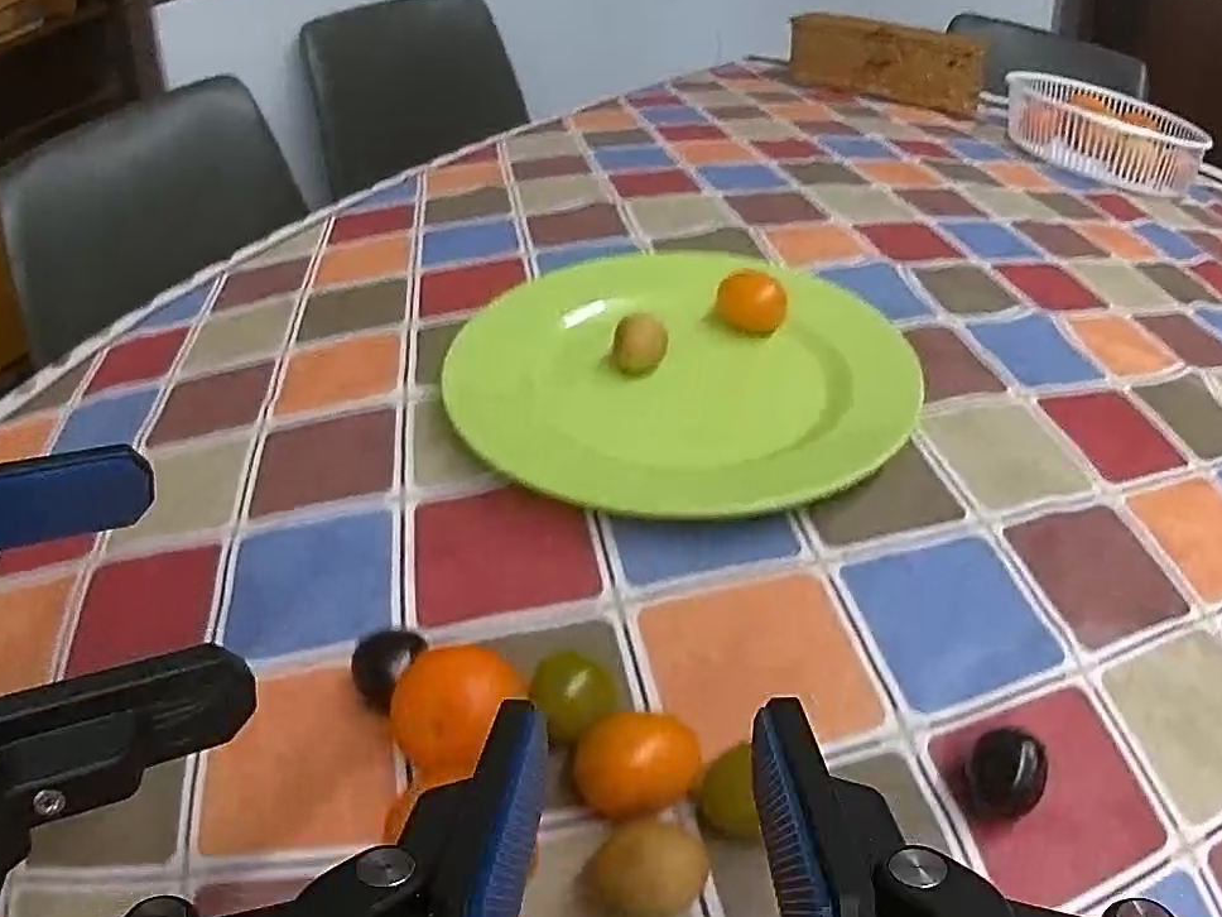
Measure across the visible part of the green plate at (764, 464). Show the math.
Real size ≈ 21.6 cm
Opposite edges: (439, 385), (923, 385)
Size in pixels = 923 - 439 = 484 px
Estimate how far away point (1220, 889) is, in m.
0.174
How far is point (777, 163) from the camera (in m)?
0.637
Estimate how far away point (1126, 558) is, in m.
0.279
